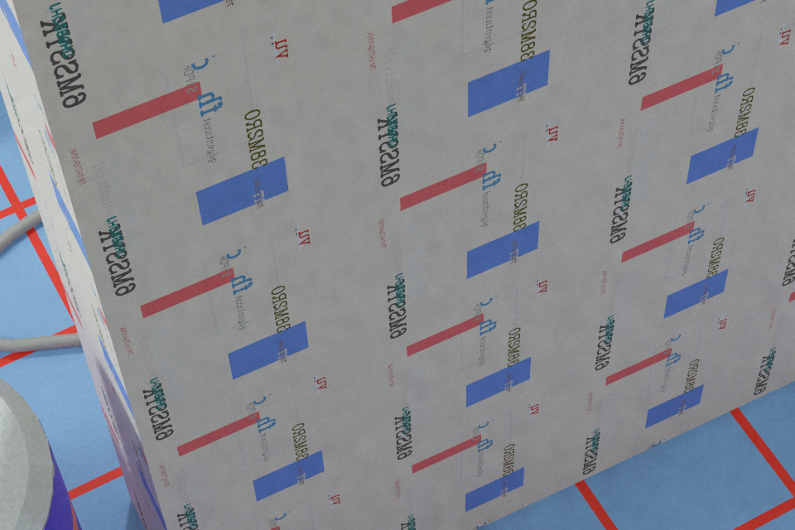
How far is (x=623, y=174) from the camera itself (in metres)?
0.381

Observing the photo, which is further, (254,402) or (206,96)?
(254,402)

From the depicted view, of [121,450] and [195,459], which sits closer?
[195,459]

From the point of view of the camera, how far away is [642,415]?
47.6 centimetres

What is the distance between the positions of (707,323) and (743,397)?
0.053 m

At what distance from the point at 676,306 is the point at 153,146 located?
174 millimetres

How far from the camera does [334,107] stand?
319 millimetres

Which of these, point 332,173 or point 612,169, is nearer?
point 332,173

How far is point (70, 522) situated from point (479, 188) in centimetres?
11.0

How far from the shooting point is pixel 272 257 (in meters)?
0.345

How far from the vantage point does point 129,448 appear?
41.5 cm

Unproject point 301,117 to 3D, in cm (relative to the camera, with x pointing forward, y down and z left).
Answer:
(31.7, -2.5, 1.7)

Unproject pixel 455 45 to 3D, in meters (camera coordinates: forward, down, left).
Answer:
(0.321, -0.038, -0.010)

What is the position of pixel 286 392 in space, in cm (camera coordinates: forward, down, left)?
(38.4, 2.7, 2.3)

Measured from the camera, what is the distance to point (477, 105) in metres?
0.338

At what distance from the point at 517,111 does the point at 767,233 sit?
10.9 cm

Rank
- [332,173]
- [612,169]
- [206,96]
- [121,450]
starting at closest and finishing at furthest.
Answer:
[206,96] < [332,173] < [612,169] < [121,450]

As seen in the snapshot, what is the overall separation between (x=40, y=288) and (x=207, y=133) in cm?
23.6

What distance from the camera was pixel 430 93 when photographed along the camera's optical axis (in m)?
0.329

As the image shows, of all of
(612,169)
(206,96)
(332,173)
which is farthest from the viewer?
(612,169)

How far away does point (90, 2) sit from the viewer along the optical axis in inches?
10.75

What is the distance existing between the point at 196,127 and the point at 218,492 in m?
0.122

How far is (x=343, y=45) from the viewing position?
30.7 cm
